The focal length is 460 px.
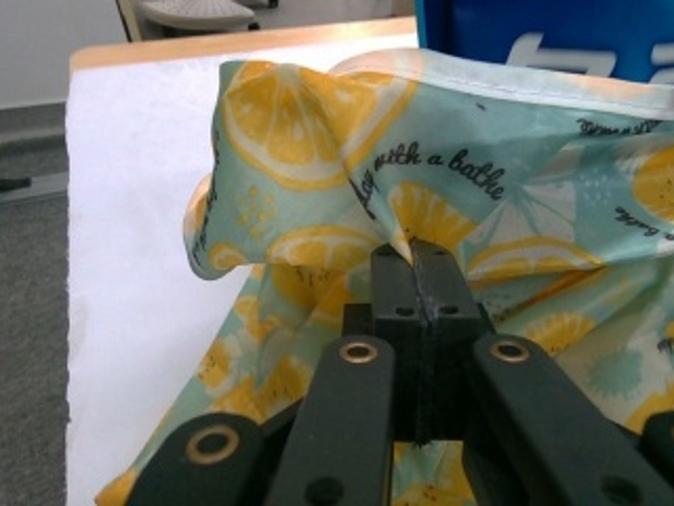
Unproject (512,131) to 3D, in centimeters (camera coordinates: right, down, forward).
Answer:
(3.7, -2.5, 9.4)

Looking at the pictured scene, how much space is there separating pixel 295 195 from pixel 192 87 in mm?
349

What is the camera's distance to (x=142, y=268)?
0.866 ft

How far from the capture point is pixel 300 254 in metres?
0.107

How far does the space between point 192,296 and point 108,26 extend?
133.6 centimetres

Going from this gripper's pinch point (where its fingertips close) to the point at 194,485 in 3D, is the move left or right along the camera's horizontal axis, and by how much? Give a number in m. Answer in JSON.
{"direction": "left", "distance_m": 0.031}

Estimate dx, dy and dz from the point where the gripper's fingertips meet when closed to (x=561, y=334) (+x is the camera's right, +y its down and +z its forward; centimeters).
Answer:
(5.2, 1.7, 2.1)

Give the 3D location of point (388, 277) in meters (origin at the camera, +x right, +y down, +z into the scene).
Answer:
(0.010, 0.005, 0.091)

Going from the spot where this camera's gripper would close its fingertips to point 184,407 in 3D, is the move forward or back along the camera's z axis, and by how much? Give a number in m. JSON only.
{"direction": "forward", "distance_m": 0.081}

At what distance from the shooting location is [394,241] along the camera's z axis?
0.098 meters

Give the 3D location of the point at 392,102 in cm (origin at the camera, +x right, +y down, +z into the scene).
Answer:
(1.1, -3.0, 9.1)

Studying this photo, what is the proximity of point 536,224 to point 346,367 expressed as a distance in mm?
74

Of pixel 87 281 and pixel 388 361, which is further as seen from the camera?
pixel 87 281

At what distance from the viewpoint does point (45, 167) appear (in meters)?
1.271

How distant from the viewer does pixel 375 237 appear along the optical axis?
106 mm

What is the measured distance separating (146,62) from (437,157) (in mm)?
440

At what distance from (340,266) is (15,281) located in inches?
44.25

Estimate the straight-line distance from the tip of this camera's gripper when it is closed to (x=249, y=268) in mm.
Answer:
165

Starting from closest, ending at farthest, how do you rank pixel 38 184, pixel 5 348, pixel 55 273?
pixel 5 348 → pixel 55 273 → pixel 38 184

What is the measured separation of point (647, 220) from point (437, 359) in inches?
3.61

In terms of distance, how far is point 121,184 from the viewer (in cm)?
31.4

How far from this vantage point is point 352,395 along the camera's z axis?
61 mm

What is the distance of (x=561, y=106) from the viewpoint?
0.095 meters

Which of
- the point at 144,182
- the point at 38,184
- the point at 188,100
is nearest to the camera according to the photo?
the point at 144,182

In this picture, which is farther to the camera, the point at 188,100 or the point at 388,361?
the point at 188,100

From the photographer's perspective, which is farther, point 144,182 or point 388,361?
point 144,182

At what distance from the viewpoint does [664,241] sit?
12.5 cm
